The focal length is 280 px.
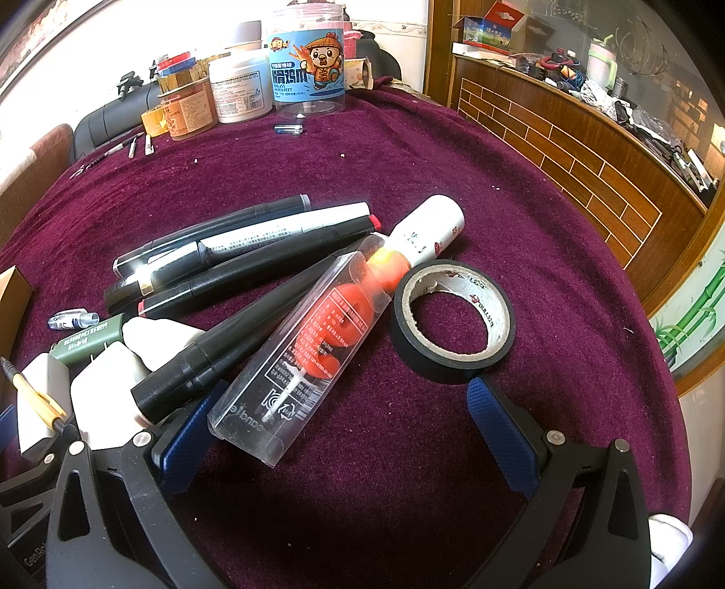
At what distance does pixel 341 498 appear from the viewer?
0.276ft

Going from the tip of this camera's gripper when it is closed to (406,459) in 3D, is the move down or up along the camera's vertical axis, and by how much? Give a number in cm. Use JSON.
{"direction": "down", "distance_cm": 2.6}

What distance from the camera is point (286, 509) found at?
81 millimetres

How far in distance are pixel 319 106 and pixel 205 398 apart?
34.2 centimetres

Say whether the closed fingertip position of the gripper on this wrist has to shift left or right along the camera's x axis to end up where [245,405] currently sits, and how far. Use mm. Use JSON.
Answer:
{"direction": "left", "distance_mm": 36}

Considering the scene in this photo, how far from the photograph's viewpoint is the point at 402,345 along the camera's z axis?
112 mm

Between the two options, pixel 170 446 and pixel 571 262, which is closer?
pixel 170 446

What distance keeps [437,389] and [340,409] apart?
0.137 ft

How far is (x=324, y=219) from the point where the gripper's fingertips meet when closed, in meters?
0.085

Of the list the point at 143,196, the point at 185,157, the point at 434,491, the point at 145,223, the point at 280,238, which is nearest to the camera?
the point at 434,491

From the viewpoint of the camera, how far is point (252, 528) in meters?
0.074

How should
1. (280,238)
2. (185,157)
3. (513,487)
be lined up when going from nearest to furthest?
1. (513,487)
2. (280,238)
3. (185,157)

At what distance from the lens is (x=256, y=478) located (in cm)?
8.7

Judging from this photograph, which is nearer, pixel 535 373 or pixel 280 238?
pixel 535 373

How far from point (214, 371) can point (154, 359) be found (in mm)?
33

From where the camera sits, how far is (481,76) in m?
0.723

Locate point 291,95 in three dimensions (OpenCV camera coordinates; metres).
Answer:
(-0.071, -0.250, 0.275)

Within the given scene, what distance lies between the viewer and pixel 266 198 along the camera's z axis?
0.192 meters

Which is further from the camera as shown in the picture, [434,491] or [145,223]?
[145,223]

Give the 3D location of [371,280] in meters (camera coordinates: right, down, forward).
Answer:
(0.010, -0.007, 0.121)

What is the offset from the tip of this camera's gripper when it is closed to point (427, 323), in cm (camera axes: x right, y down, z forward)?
(3.7, -2.4, 0.0)

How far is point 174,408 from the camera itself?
8.3cm

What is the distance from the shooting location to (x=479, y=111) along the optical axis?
82.2 centimetres

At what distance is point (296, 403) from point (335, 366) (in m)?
0.021

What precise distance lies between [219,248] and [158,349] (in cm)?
6.4

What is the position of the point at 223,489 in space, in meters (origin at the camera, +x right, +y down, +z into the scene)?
(-0.050, 0.076, 0.083)

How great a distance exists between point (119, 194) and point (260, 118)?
21.1 centimetres
